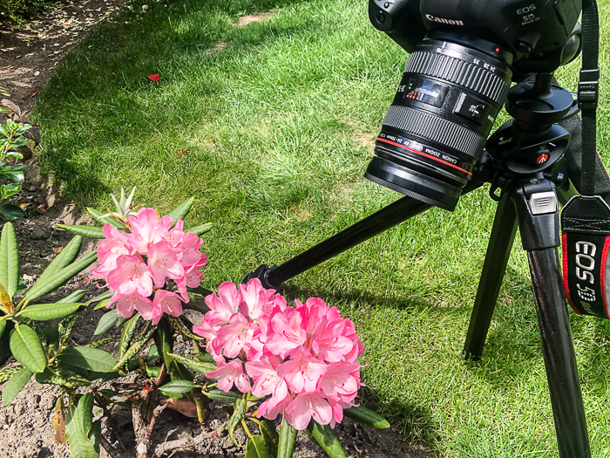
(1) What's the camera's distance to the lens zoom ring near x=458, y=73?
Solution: Somewhere near 0.511m.
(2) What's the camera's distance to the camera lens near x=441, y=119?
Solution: Somewhere near 0.518m.
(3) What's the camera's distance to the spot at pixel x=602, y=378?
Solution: Somewhere near 0.750m.
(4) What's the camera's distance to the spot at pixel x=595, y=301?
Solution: Somewhere near 0.548m.
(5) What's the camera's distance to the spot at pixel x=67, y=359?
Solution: Somewhere near 0.541m.
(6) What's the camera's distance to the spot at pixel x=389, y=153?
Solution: Somewhere near 0.539m.
